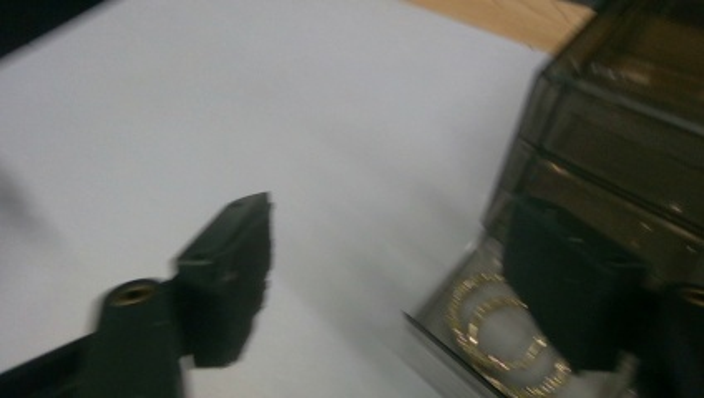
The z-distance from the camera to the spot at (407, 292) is 7.3 inches.
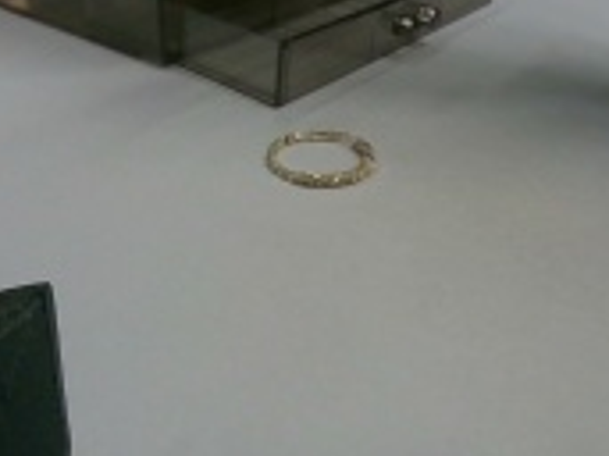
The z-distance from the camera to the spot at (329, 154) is 12.8 inches.
